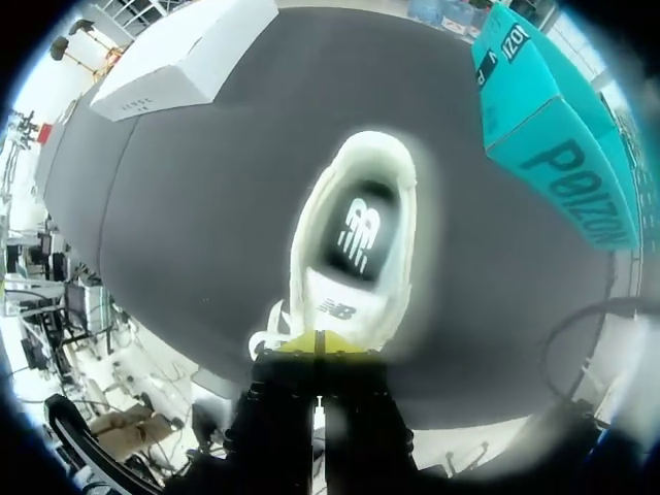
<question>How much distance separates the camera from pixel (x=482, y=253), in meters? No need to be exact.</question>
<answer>I'd say 0.21 m.</answer>
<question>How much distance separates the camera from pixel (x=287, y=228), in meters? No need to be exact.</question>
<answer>I'd say 0.23 m.</answer>
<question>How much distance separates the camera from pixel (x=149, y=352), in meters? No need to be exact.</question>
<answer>I'd say 1.10 m.</answer>
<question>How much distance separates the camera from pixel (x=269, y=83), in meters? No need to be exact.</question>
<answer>I'd say 0.23 m.</answer>
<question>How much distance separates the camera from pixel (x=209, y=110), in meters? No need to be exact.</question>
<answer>I'd say 0.24 m.</answer>
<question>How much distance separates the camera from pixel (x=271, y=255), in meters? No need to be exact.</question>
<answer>I'd say 0.23 m.</answer>
